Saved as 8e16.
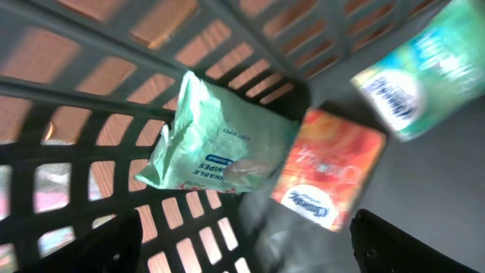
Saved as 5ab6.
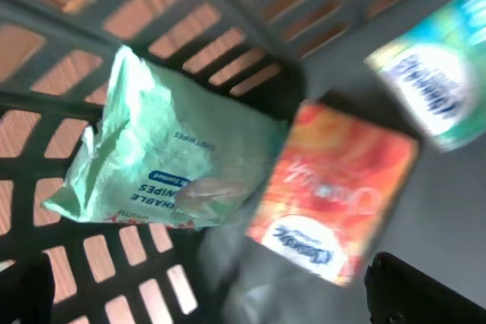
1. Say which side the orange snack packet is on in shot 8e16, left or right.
Right
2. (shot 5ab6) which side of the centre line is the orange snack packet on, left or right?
Right
